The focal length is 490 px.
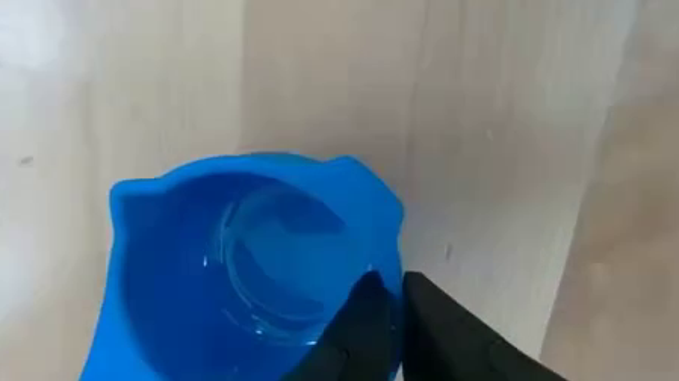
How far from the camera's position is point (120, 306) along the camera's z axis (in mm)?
107

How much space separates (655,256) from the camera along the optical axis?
12.4cm

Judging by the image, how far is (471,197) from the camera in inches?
5.09

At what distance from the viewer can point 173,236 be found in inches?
4.72

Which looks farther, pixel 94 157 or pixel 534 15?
pixel 94 157

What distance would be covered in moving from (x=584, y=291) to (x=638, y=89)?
0.177ft

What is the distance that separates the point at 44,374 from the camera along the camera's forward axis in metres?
0.182

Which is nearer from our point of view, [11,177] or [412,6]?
[412,6]

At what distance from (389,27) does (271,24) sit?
30 millimetres

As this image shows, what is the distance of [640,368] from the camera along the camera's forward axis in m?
0.135

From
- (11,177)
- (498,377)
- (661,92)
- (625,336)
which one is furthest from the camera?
(11,177)

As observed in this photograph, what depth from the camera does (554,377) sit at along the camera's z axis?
6.2cm

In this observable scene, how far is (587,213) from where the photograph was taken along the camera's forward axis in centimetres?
12.4

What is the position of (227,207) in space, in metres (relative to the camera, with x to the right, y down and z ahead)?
(-0.029, 0.005, 0.129)

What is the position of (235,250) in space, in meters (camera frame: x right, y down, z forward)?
(-0.028, 0.016, 0.133)

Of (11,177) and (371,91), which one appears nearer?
(371,91)

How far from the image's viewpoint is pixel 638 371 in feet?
0.445

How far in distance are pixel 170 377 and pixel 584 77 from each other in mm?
116

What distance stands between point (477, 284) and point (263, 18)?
0.299 ft

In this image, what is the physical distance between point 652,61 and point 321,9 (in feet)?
0.253

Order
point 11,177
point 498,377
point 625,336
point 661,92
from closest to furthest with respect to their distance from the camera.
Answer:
point 498,377, point 661,92, point 625,336, point 11,177

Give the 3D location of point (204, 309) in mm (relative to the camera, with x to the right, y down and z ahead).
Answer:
(-34, 30, 124)

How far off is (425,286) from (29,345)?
16.0 centimetres
